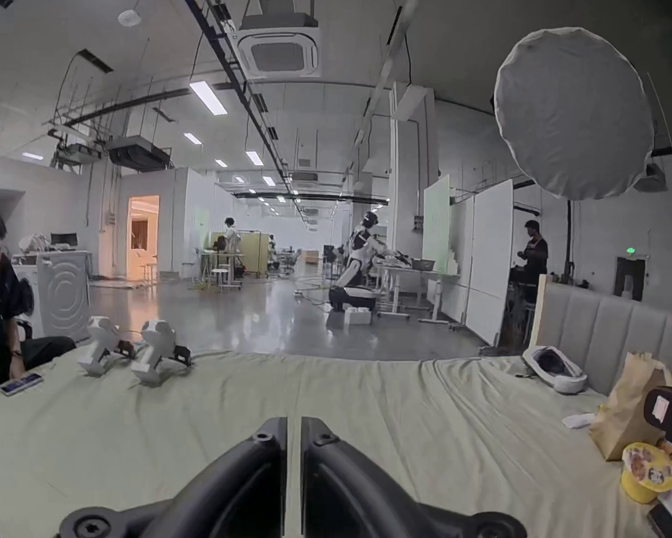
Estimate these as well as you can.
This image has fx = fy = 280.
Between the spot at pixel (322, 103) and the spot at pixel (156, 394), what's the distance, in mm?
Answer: I get 7139 millimeters.
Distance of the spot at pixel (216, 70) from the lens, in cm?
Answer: About 376 centimeters.
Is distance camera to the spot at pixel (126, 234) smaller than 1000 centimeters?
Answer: Yep
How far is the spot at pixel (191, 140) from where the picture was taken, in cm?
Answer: Estimated at 640 centimeters.
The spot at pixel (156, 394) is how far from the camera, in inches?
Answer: Around 22 inches.
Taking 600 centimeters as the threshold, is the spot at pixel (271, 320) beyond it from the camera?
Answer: Nope
